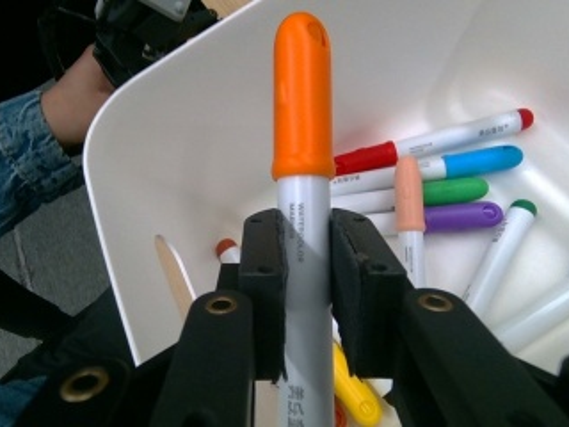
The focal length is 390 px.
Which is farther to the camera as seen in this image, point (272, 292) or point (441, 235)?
point (441, 235)

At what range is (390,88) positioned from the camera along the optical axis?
0.243 m

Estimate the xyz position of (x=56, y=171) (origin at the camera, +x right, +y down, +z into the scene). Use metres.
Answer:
(-0.179, -0.033, 0.295)

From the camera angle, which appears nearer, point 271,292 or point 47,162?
point 271,292

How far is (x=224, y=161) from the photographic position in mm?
229

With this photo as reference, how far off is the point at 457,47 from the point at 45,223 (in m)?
1.195

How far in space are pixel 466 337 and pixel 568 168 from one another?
0.788 feet

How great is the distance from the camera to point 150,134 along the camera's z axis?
0.618ft

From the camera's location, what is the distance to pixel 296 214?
94 mm

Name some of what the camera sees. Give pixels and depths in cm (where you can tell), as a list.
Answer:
- orange-capped marker [303, 107]: 9.6 cm
- white bin [162, 161]

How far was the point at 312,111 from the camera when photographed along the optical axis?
0.318 ft

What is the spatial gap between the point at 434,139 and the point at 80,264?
1025 millimetres

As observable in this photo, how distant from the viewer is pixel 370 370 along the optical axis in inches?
3.02

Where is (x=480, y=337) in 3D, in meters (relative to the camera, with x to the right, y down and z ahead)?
(0.031, 0.019, 0.061)

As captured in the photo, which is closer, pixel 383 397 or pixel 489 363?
pixel 489 363

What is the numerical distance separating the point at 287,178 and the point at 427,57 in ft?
0.622

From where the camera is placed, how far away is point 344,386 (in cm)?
21.4

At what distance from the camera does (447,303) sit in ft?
0.231
